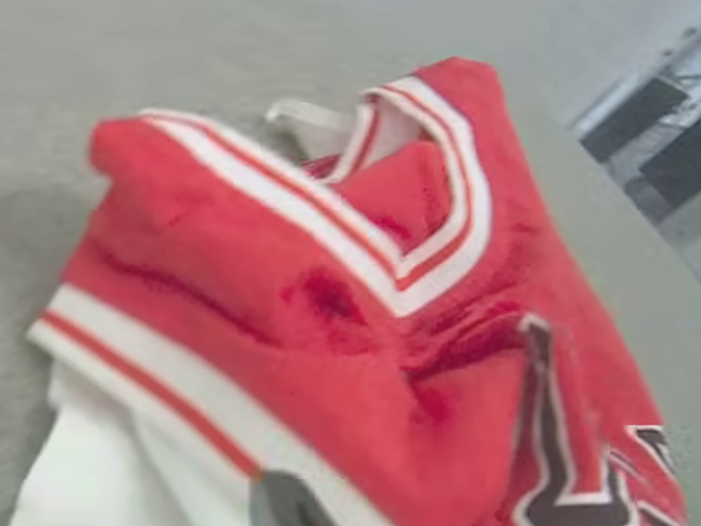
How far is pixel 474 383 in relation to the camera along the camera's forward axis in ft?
0.711

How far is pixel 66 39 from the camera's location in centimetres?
31.6

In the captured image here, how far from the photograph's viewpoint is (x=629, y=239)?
61.9 cm

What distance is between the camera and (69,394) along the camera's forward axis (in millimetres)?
199

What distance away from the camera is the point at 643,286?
0.567 meters

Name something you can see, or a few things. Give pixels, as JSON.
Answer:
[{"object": "garment", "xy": [385, 333]}]

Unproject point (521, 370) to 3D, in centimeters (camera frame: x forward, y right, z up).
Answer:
(22.5, 4.1, -2.7)

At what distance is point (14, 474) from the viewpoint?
0.581ft

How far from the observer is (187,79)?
353mm

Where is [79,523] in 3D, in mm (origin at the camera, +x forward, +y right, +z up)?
(177, -60, -59)

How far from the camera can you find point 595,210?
2.030 ft
